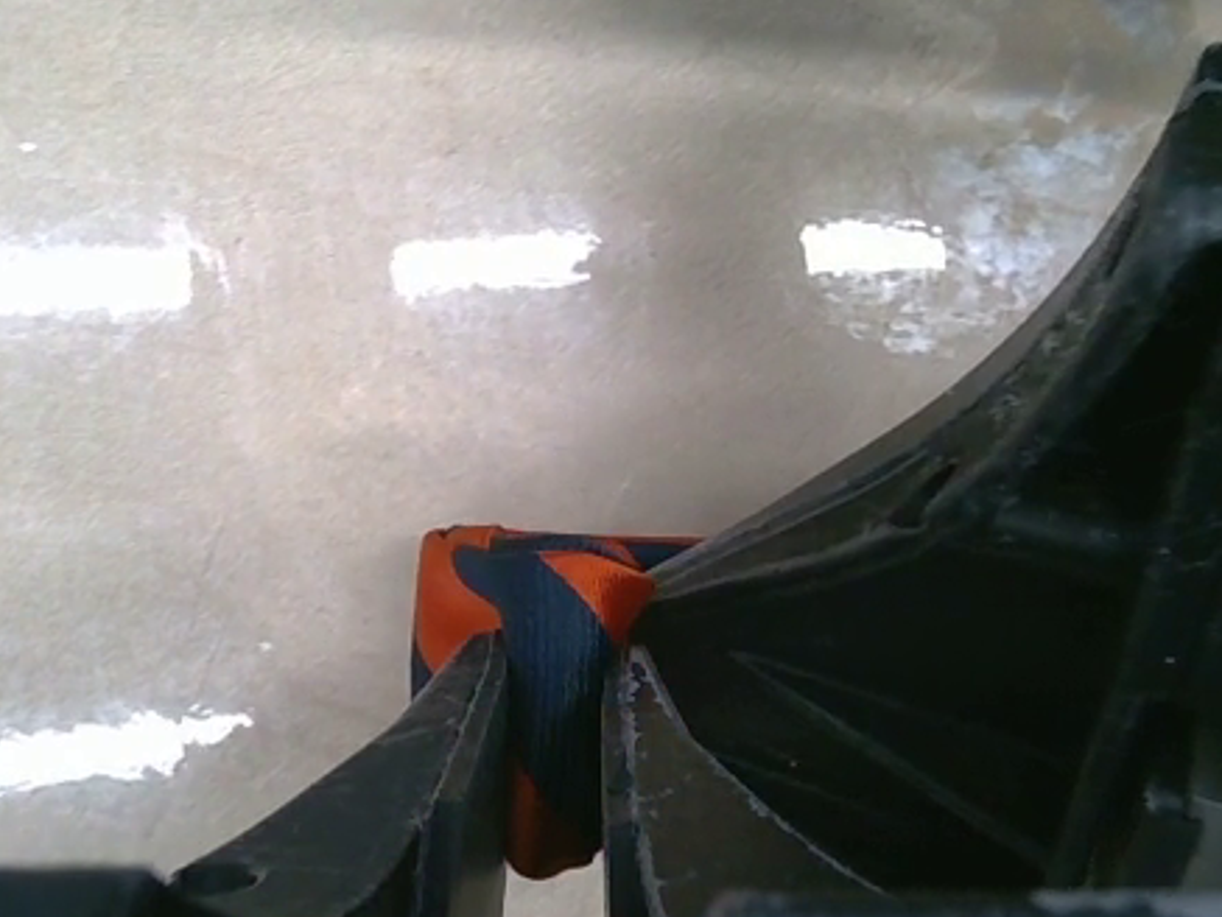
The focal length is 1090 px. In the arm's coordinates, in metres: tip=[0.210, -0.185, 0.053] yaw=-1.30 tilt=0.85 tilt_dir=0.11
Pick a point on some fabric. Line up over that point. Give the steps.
Fabric: at (560, 596)
Going straight down, the gripper lands at: (559, 672)
Error right in the picture ≈ -0.002 m
Error up in the picture ≈ 0.012 m
Picture right, in the arm's axes = (cos(yaw), sin(yaw)) = (cos(-1.30), sin(-1.30)) = (0.267, -0.964)
Picture up, in the arm's axes = (-sin(yaw), cos(yaw)) = (0.964, 0.267)
Move = error right × picture right + error up × picture up = -0.002 × (0.267, -0.964) + 0.012 × (0.964, 0.267) = (0.011, 0.005) m
Goal = tip + move = (0.210, -0.185) + (0.011, 0.005) = (0.221, -0.180) m
Length of the move = √(0.011² + 0.005²) = 0.012 m
Lined up before the move (within 0.02 m)? 0.012 < 0.02, so yes
